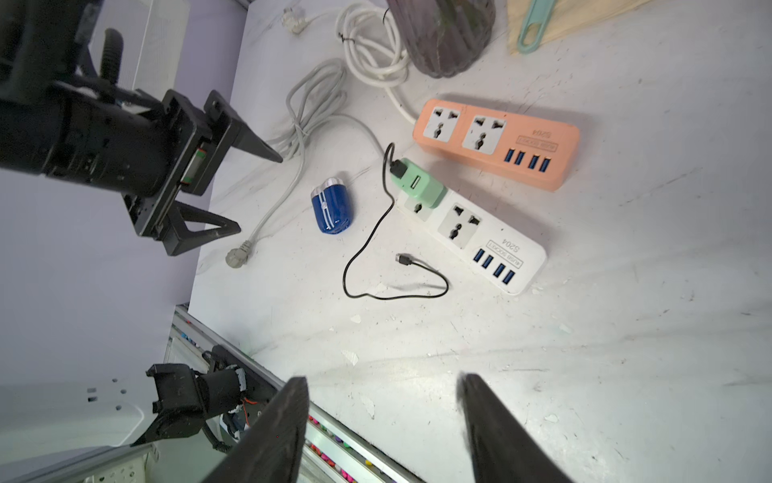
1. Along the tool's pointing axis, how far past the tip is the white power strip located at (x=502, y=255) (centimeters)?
15.4cm
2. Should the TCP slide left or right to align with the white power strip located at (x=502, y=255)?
right
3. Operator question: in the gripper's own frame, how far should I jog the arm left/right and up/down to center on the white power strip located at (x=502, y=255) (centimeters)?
right: 11.1cm, down: 3.9cm
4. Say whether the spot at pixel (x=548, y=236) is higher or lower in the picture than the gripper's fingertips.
higher
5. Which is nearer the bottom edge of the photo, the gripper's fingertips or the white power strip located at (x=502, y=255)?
the gripper's fingertips
